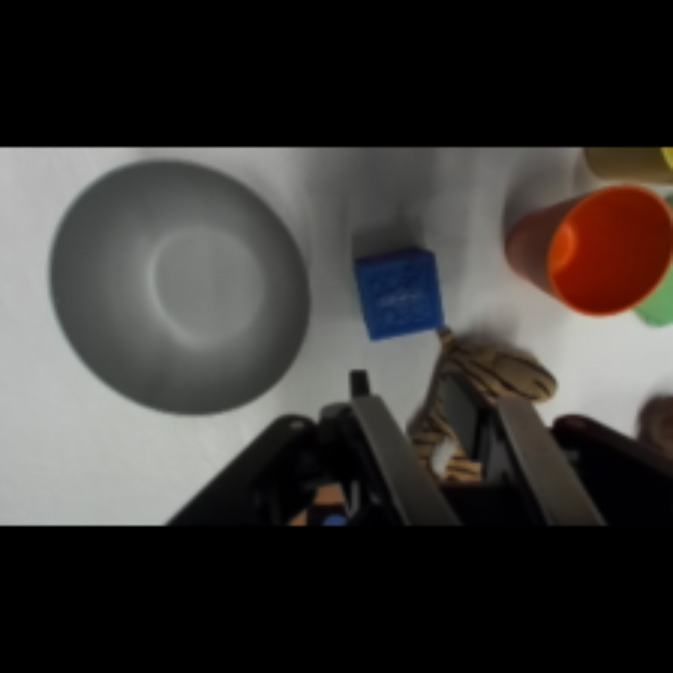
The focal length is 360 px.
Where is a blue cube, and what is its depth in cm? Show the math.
Pixel: (398, 292)
Edge pixels: (360, 301), (440, 285)
Size in the image = sqrt((440 - 360)^2 + (301 - 285)^2) = 82 px
Actual size: about 5.9 cm
Depth = focal length * actual size / size in the image = 360 * 5.9 / 82 = 25.9 cm
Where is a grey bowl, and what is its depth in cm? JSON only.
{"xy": [178, 286], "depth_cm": 30.9}
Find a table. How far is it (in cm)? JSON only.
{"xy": [61, 437], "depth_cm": 35.1}
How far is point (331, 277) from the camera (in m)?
0.311
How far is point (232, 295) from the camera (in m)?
0.313
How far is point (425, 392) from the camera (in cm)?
34.3
